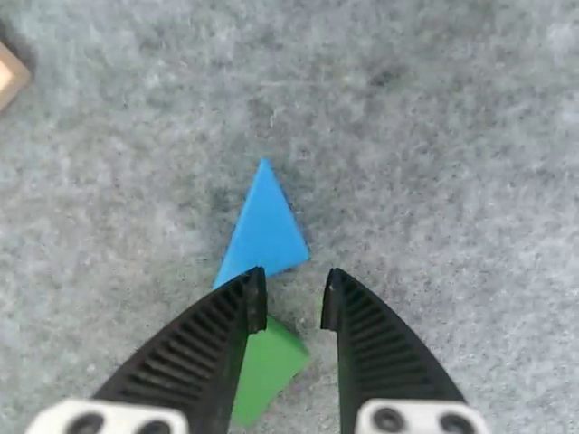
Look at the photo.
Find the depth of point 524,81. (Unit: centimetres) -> Point 524,81 sits about 12.7 centimetres away.
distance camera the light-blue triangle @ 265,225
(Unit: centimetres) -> Somewhere near 12.6 centimetres.
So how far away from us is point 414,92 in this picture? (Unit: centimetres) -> Point 414,92 sits about 12.6 centimetres away.
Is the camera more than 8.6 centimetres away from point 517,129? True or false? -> True
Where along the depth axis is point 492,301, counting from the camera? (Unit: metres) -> I'd say 0.148 metres.
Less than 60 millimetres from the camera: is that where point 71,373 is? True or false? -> False
